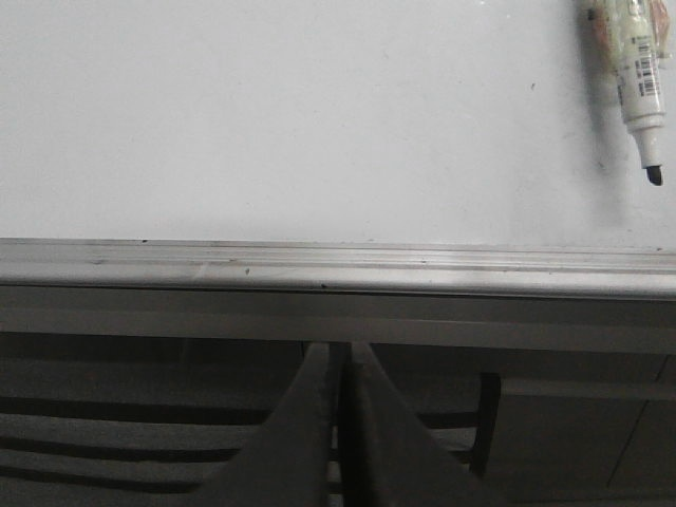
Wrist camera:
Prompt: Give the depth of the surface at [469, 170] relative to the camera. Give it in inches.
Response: Approximately 8.9 in.

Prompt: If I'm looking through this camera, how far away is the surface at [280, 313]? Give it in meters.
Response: Approximately 0.235 m.

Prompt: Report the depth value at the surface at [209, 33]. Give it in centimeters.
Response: Approximately 23.7 cm.

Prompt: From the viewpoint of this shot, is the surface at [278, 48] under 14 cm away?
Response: No.

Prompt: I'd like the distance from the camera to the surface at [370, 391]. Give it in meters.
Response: Approximately 0.090 m.

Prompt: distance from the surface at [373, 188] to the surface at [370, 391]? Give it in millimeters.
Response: Approximately 147 mm.

